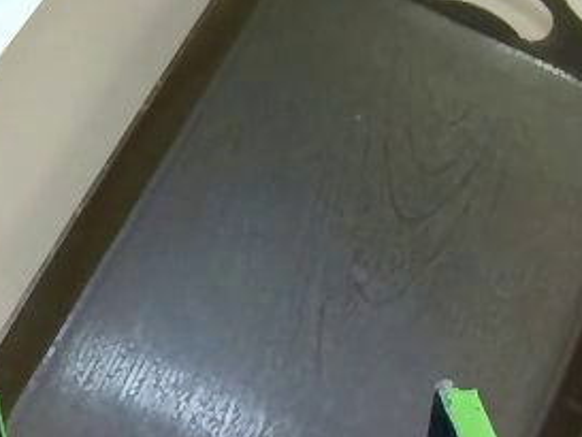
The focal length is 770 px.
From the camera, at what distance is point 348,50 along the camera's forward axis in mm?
450

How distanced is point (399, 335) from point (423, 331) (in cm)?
1.3

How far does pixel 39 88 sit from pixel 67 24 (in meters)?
0.046

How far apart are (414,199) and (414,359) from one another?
88mm

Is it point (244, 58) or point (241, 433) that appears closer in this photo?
point (241, 433)

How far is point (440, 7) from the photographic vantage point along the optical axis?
0.460m

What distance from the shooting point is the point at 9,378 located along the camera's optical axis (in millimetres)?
374

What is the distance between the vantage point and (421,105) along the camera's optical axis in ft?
1.450

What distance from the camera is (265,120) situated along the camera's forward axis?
1.427 ft

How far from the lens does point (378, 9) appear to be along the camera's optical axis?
18.08 inches

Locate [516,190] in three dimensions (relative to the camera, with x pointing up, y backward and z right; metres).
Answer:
(0.015, -0.429, 0.130)

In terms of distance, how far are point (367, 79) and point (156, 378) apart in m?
0.207

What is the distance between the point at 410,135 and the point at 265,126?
3.27 inches

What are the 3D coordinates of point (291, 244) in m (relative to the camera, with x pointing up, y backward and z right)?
(-0.014, -0.415, 0.000)

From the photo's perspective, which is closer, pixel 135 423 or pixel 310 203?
pixel 135 423

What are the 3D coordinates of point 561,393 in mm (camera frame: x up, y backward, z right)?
(-95, -394, 147)

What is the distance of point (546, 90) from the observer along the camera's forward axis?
1.473 feet

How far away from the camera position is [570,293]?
1.355 feet

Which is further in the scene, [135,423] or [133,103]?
[133,103]

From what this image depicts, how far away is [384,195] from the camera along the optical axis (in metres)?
0.425

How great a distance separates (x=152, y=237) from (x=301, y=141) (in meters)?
0.099
